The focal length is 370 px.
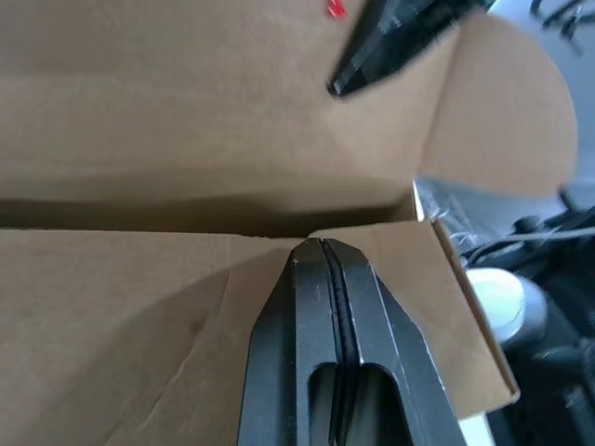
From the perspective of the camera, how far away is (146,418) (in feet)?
0.258

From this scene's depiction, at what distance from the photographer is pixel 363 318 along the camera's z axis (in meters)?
0.068

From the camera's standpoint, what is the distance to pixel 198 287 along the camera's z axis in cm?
9.4

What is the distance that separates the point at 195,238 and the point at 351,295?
0.154ft

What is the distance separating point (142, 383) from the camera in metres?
0.084

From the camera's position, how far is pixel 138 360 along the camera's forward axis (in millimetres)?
86

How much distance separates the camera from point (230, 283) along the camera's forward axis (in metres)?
0.096

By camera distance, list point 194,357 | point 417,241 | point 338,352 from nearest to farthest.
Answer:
1. point 338,352
2. point 194,357
3. point 417,241

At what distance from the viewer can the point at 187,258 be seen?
0.095 metres

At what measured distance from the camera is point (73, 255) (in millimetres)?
93

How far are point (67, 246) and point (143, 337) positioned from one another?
0.031 m

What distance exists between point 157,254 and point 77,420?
0.130 ft

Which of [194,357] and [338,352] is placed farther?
[194,357]

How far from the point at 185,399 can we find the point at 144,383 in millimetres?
10

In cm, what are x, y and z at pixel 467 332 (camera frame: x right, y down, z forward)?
(5.2, 3.3, 11.2)

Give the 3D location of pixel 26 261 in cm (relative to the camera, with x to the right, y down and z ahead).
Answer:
(-6.6, 0.9, 8.8)

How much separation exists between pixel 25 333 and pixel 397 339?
0.081 m

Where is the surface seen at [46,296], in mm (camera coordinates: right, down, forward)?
(-60, 17, 87)

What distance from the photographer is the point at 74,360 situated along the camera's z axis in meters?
0.083

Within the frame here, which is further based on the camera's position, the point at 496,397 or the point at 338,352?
the point at 496,397

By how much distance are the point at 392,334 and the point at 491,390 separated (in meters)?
0.064

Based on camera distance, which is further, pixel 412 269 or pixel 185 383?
pixel 412 269

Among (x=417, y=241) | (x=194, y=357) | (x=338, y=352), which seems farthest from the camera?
(x=417, y=241)
